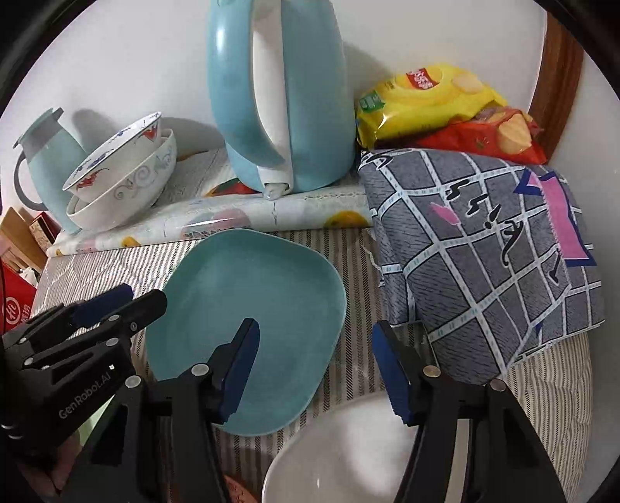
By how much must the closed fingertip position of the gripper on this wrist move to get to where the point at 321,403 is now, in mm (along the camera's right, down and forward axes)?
(3, 60, 15)

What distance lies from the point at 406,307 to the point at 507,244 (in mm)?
103

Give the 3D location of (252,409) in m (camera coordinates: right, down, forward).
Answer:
(-0.042, 0.096, 0.132)

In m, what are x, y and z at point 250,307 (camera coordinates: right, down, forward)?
(-0.050, 0.034, 0.179)

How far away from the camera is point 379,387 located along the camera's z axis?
0.15 meters

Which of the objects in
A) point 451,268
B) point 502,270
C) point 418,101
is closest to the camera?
point 451,268

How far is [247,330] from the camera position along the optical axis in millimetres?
103

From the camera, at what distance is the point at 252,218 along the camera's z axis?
202 mm

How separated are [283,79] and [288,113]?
3.0 centimetres

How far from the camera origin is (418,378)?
7.0 centimetres

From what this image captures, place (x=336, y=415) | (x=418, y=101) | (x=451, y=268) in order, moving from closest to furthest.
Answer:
1. (x=336, y=415)
2. (x=451, y=268)
3. (x=418, y=101)

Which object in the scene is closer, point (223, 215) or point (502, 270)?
point (502, 270)

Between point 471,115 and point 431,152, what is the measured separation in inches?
3.98

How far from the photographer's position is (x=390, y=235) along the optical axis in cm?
15.0

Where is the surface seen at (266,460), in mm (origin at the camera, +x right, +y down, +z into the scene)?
(-34, 138, 123)

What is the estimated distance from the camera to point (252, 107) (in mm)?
113

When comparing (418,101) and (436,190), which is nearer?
(436,190)

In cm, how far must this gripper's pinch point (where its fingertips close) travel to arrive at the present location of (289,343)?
4.3

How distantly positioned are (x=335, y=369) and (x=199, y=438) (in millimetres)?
125

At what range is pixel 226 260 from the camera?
19.3 cm

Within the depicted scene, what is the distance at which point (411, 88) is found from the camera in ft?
0.66

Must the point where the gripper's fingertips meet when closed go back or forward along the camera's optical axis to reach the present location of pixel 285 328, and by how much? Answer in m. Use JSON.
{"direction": "forward", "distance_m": 0.039}

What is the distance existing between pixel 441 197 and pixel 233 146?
152 mm

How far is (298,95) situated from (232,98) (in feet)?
0.23

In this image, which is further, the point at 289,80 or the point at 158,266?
the point at 158,266

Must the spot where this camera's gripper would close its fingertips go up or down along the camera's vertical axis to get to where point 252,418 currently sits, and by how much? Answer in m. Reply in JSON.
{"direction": "down", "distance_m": 0.062}

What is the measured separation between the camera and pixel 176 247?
8.84 inches
